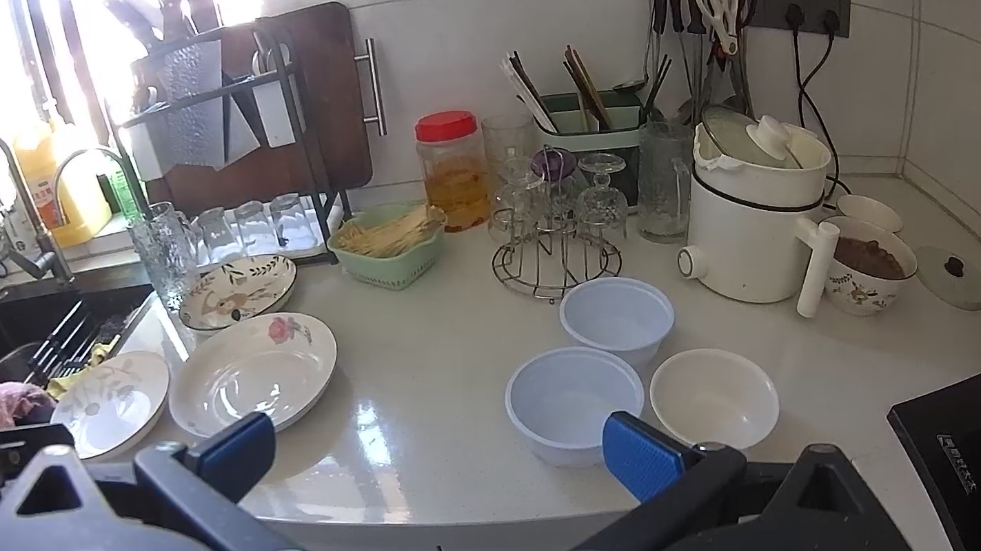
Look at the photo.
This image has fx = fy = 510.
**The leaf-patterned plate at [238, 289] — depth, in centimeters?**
about 71.1 centimeters

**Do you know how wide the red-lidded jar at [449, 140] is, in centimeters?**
about 9.2 centimeters

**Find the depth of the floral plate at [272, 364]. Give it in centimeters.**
about 56.1 centimeters

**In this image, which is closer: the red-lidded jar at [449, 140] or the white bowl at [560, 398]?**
the white bowl

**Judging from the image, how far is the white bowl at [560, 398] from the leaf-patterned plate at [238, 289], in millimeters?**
about 495 millimeters

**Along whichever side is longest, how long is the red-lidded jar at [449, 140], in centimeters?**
about 17.8 centimeters

